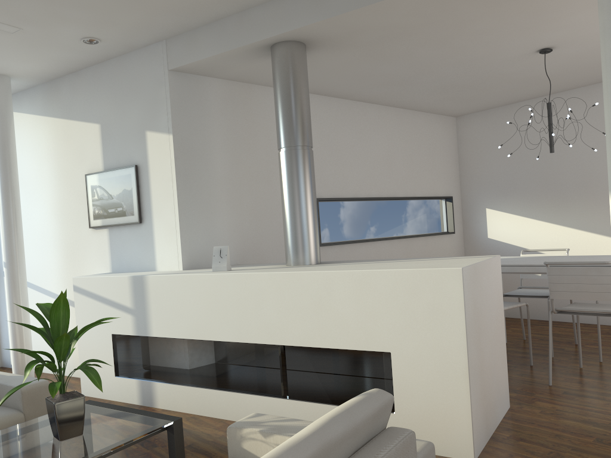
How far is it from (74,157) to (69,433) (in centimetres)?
264

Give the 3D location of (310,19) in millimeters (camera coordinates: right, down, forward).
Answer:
(28, -1245, 2946)

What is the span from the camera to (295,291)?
274 cm

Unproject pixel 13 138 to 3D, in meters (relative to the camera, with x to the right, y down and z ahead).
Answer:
(-2.25, -0.80, 4.08)

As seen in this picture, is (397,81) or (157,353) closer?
(157,353)

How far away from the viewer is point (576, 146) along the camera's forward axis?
4941mm

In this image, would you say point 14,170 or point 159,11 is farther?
point 14,170

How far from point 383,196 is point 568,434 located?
9.48 ft

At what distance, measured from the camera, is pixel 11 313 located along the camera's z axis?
13.3 ft

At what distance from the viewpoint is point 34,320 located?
456cm

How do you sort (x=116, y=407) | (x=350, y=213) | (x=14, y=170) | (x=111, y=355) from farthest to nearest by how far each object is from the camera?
(x=350, y=213)
(x=14, y=170)
(x=111, y=355)
(x=116, y=407)

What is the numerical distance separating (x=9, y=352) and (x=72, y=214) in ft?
5.24

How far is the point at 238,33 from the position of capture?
3.23 meters

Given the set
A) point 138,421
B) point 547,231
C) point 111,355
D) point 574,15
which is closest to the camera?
point 138,421

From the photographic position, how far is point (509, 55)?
3775 mm

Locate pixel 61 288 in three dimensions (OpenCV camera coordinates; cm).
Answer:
(-200, 37, 433)

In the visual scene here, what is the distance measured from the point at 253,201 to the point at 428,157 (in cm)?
232

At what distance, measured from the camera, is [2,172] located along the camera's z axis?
13.2 ft

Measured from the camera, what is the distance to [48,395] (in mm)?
2847

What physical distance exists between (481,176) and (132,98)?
12.1 ft

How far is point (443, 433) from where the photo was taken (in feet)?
7.74

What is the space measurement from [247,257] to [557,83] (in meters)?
3.13

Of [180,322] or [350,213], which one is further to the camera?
[350,213]
